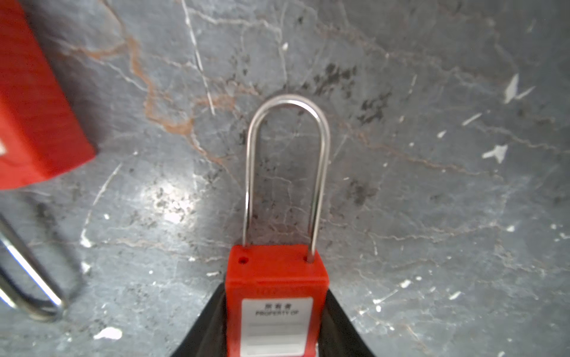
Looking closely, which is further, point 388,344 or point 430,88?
point 388,344

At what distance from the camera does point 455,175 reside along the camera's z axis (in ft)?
0.29

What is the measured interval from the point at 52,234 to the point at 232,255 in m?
0.07

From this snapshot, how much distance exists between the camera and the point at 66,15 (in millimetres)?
57

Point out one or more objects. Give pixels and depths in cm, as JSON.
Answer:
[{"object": "red padlock", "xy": [276, 308], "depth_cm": 7.6}]

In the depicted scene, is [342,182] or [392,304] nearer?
[342,182]

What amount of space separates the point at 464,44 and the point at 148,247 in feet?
0.47

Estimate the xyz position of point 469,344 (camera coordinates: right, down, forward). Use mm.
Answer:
(134, 105, 136)

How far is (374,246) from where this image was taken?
0.10 meters

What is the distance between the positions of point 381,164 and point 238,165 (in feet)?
0.20

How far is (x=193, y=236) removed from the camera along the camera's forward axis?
0.09m

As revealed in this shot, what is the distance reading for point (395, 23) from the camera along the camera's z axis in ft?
0.22

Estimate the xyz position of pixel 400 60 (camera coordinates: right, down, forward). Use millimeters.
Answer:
(46, -39, 71)

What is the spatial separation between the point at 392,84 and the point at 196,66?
70 mm

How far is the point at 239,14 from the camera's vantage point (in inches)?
2.43

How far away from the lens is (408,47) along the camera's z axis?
7.0cm

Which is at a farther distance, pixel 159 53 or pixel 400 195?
pixel 400 195

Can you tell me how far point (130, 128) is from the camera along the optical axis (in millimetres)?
69
